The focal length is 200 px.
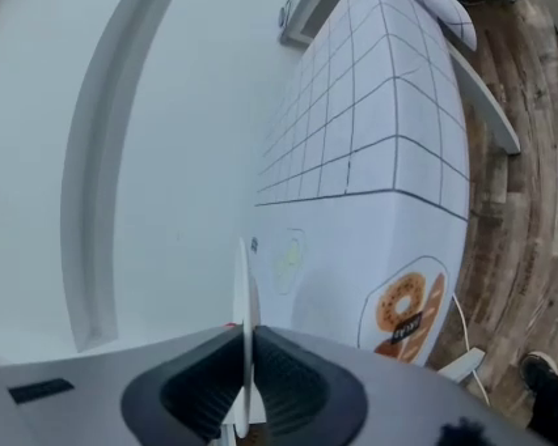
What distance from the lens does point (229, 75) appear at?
714 mm

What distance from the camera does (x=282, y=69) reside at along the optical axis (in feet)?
2.502

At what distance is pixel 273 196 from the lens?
0.565 meters

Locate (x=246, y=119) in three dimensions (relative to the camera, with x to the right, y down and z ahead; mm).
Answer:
(-125, -433, 765)

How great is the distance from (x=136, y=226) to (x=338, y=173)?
2.731ft

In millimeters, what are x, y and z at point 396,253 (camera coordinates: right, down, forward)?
(106, 26, 167)

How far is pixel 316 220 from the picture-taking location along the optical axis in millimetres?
299

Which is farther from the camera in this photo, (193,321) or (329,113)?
(193,321)

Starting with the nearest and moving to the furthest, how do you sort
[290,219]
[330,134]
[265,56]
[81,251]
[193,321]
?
[330,134]
[290,219]
[81,251]
[265,56]
[193,321]

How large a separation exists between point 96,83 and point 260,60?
0.678 m

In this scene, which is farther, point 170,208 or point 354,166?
point 170,208

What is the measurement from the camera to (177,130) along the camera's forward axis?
70.1 cm

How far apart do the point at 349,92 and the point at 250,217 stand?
0.656 m

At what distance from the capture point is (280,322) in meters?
0.365

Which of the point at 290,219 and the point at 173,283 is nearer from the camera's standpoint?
the point at 290,219

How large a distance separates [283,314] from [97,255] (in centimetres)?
89.7

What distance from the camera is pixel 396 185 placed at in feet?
0.585

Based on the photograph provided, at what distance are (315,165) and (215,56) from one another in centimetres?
79.2

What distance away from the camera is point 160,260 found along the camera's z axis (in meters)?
0.768

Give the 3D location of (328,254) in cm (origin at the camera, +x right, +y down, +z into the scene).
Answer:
(6.4, 4.0, 25.5)

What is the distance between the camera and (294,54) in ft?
2.498

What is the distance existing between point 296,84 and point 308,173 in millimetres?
308

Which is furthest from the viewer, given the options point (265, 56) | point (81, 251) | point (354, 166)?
point (265, 56)
